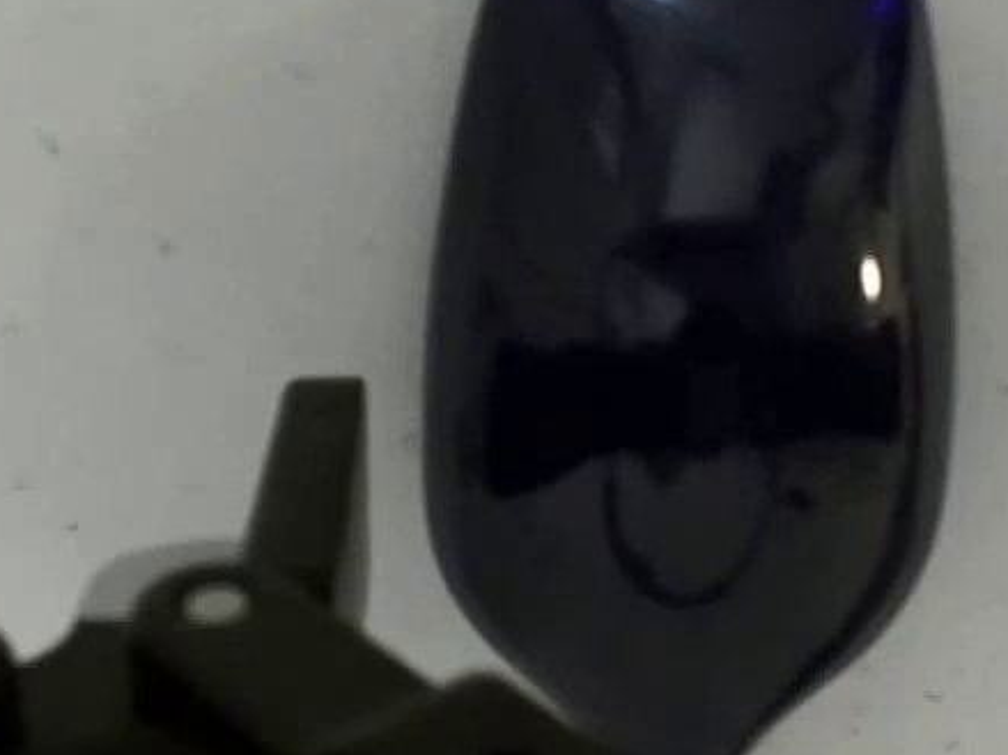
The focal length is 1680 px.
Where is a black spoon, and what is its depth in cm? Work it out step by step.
Pixel: (687, 306)
Edge pixels: (430, 339), (949, 353)
Span in pixels = sqrt((949 - 430)**2 + (353 - 339)**2) = 519 px
True span ~ 5.0 cm
Depth = focal length * true span / span in pixels = 1680 * 5.0 / 519 = 16.2 cm
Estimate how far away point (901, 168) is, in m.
0.157
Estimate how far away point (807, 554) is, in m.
0.165
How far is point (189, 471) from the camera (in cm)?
18.6
